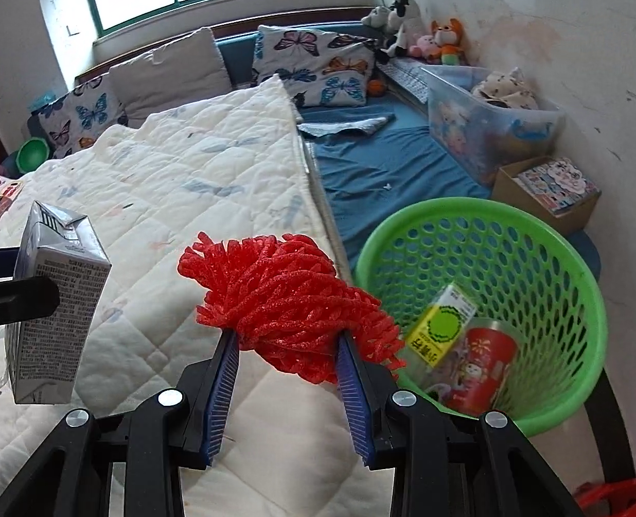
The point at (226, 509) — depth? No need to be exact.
Close to 128 millimetres.
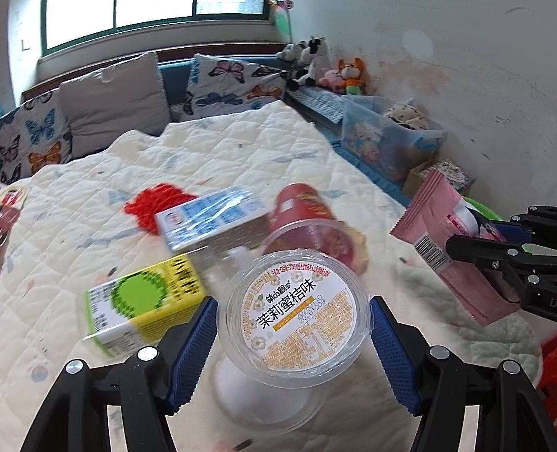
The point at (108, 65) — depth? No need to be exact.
Close to 1364 millimetres.
